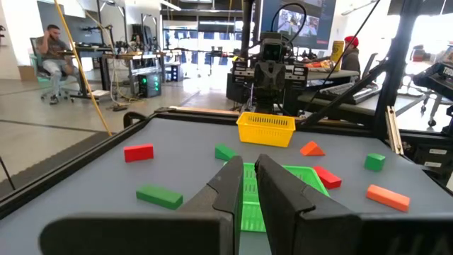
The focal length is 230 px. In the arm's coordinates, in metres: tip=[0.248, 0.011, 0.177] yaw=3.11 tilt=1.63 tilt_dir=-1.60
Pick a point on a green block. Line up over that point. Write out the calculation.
Green block: at (225, 153)
Going straight down, the gripper lands: below the image
Error right in the image ≈ -0.010 m
Error up in the image ≈ 0.387 m
Image right, in the arm's axes = (cos(yaw), sin(yaw)) = (cos(3.11), sin(3.11)) = (-1.000, 0.032)
Image up, in the arm's axes = (-sin(yaw), cos(yaw)) = (-0.032, -1.000)
Move = error right · image right + error up · image up = -0.010 · (-1.000, 0.032) + 0.387 · (-0.032, -1.000) = (-0.002, -0.387) m
Goal = tip + move = (0.248, 0.011) + (-0.002, -0.387) = (0.246, -0.376) m
Length of the move = √((-0.002)² + (-0.387)²) = 0.387 m
Already lined up (within 0.02 m)? 0.387 ≥ 0.02, so no
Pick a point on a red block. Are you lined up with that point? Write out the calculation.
Red block: at (139, 152)
Going straight down, the gripper lands: below the image
Error right in the image ≈ -0.198 m
Error up in the image ≈ 0.363 m
Image right, in the arm's axes = (cos(yaw), sin(yaw)) = (cos(3.11), sin(3.11)) = (-1.000, 0.032)
Image up, in the arm's axes = (-sin(yaw), cos(yaw)) = (-0.032, -1.000)
Move = error right · image right + error up · image up = -0.198 · (-1.000, 0.032) + 0.363 · (-0.032, -1.000) = (0.186, -0.369) m
Goal = tip + move = (0.248, 0.011) + (0.186, -0.369) = (0.434, -0.358) m
Length of the move = √(0.186² + (-0.369)²) = 0.413 m
Lined up (within 0.02 m)? 0.413 ≥ 0.02, so no
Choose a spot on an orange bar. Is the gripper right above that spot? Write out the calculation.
Orange bar: at (381, 195)
Going straight down, the gripper lands: below the image
Error right in the image ≈ 0.266 m
Error up in the image ≈ 0.251 m
Image right, in the arm's axes = (cos(yaw), sin(yaw)) = (cos(3.11), sin(3.11)) = (-1.000, 0.032)
Image up, in the arm's axes = (-sin(yaw), cos(yaw)) = (-0.032, -1.000)
Move = error right · image right + error up · image up = 0.266 · (-1.000, 0.032) + 0.251 · (-0.032, -1.000) = (-0.274, -0.242) m
Goal = tip + move = (0.248, 0.011) + (-0.274, -0.242) = (-0.026, -0.231) m
Length of the move = √((-0.274)² + (-0.242)²) = 0.366 m
Lined up (within 0.02 m)? 0.366 ≥ 0.02, so no
